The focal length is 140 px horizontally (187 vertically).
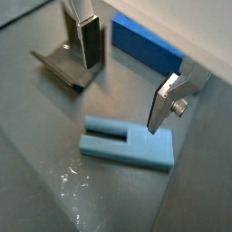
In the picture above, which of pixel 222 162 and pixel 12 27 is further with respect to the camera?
pixel 12 27

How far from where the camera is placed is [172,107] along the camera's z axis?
111mm

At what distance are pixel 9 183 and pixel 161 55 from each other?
12.87 inches

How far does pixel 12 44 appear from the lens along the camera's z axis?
35.7cm

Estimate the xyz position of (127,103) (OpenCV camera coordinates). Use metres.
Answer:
(0.028, -0.019, 0.290)

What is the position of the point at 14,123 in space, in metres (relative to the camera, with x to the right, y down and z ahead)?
(-0.184, 0.011, 0.260)

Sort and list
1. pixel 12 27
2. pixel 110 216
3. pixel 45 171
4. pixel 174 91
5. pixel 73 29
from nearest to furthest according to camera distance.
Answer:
pixel 174 91 < pixel 110 216 < pixel 45 171 < pixel 73 29 < pixel 12 27

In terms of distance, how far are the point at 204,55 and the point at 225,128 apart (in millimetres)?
238

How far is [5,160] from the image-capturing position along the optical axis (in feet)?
0.725

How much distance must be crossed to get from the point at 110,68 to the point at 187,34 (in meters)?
0.276

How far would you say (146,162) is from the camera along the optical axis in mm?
222

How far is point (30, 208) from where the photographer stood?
0.643 ft

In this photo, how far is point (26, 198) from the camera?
0.201m

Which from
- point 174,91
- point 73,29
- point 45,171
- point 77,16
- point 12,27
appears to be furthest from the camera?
point 12,27

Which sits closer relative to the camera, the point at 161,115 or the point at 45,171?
the point at 161,115

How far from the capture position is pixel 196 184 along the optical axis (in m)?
0.207

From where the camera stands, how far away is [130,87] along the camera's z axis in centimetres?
31.0

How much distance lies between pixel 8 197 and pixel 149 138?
22.2cm

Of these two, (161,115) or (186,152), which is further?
(186,152)

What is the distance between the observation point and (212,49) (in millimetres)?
61

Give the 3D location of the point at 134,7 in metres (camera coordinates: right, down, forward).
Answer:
(0.012, -0.046, 0.079)

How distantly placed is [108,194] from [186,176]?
0.120 metres

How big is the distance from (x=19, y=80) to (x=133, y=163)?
0.905ft
